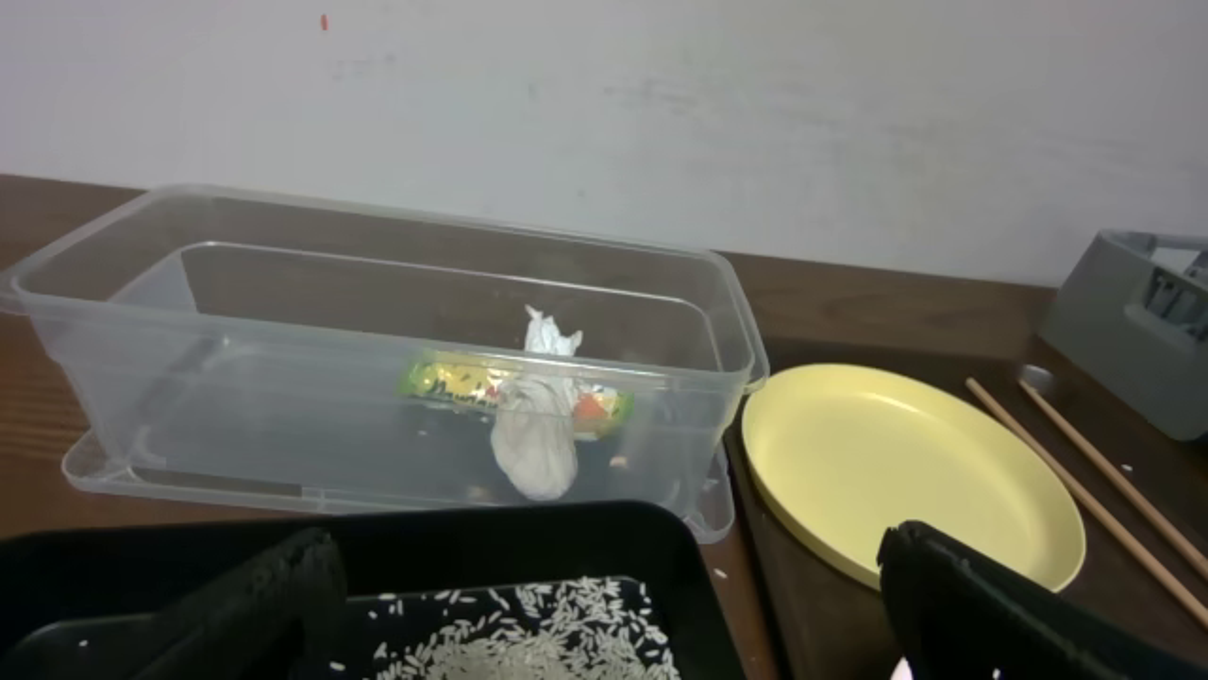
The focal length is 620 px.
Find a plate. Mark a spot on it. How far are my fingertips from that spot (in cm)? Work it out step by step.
Where the fingertips would meet: at (601, 558), depth ≈ 9.5 cm
Plate: at (878, 454), depth ≈ 37.6 cm
Ahead = object depth - fingertip depth = 37.6 - 9.5 = 28.1 cm
Right of the fingertips ≈ 16.7 cm
Down from the fingertips ≈ 3.6 cm
Distance = sqrt(ahead^2 + right^2 + down^2) = sqrt(28.1^2 + 16.7^2 + 3.6^2) = 32.9 cm
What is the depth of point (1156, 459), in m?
0.41
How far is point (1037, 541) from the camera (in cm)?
32.3
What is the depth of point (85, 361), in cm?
25.3
